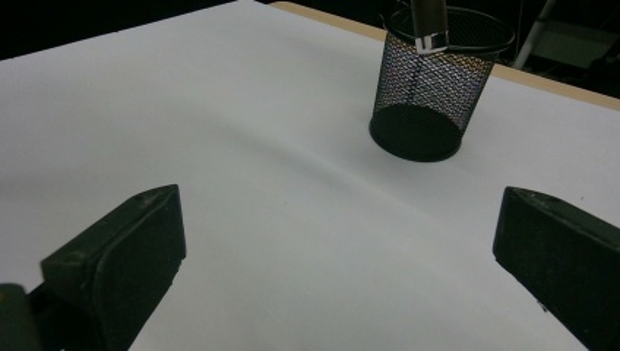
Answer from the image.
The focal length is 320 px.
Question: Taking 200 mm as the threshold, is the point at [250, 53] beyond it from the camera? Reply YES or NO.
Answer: YES

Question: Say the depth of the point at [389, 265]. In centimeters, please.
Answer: 19.6 cm

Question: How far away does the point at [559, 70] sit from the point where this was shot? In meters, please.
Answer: 1.385 m

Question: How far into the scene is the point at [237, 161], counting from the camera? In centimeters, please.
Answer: 26.2 cm

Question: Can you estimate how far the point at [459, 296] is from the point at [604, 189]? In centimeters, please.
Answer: 16.9 cm

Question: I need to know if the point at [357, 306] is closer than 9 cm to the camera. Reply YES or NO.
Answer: NO

